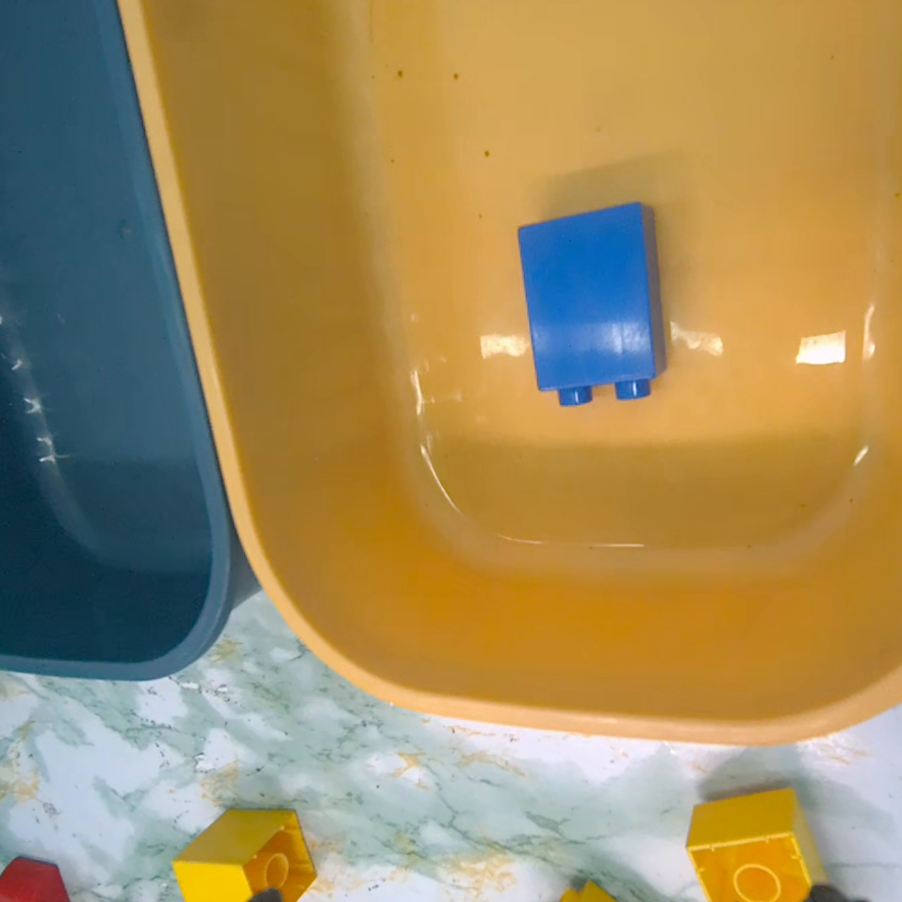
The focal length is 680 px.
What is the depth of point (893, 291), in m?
0.159
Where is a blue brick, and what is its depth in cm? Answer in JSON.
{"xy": [589, 256], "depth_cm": 16.5}
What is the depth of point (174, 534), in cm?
25.9
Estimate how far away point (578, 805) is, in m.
0.237
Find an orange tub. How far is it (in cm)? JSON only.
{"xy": [719, 559], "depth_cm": 19.1}
